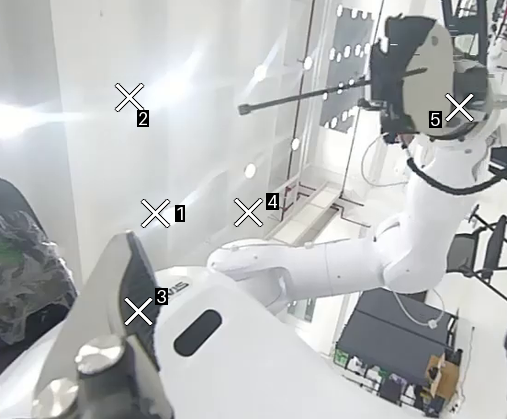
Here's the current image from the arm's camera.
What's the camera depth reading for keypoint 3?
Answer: 0.11 m
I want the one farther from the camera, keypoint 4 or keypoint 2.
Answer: keypoint 4
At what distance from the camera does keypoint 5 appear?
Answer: 0.29 m
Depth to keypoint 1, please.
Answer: 5.63 m
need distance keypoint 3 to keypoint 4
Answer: 7.32 m
